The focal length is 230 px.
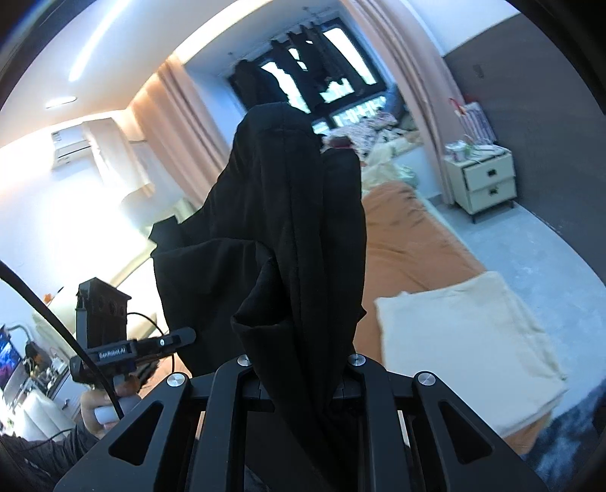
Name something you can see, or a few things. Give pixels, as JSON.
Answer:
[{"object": "cream nightstand", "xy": [489, 182]}, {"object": "folded cream cloth", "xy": [461, 340]}]

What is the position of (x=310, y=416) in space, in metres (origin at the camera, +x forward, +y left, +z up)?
(0.067, -0.003, -0.056)

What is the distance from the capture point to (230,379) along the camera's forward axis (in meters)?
0.07

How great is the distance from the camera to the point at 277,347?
67mm

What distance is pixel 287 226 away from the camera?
0.268 feet

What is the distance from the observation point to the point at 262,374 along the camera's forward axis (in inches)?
2.56

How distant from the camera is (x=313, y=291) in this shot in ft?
0.25

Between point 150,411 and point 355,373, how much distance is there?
70 millimetres

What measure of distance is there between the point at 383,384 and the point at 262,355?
40 mm

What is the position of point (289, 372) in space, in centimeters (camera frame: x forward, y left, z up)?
(6.6, 0.3, -3.7)

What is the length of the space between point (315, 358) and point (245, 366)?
25mm

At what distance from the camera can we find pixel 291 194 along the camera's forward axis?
0.274 ft

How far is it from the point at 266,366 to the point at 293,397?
0.01 meters

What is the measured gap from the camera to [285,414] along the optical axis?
66 mm

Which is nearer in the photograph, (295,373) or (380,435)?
(380,435)

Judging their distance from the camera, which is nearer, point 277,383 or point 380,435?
point 380,435

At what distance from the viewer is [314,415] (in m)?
0.07
